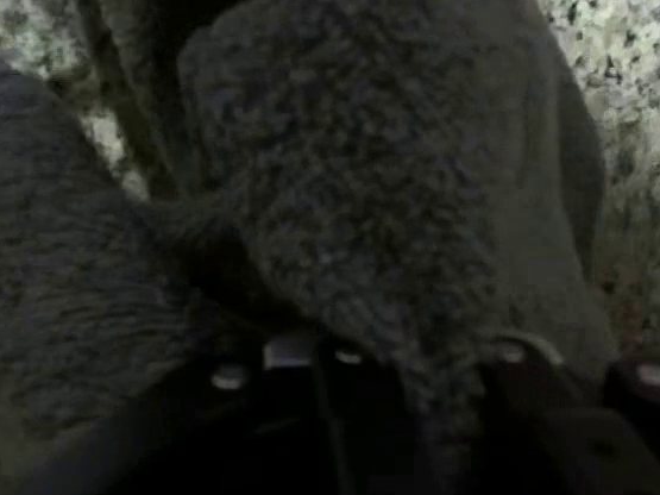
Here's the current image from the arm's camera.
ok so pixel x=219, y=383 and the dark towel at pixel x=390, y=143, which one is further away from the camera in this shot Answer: dark towel at pixel x=390, y=143
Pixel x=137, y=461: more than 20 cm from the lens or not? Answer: No
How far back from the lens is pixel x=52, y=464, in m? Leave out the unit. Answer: 0.099
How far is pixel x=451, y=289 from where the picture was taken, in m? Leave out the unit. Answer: 0.135
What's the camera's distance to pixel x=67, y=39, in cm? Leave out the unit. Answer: 28.7
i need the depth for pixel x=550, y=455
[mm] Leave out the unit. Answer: 105
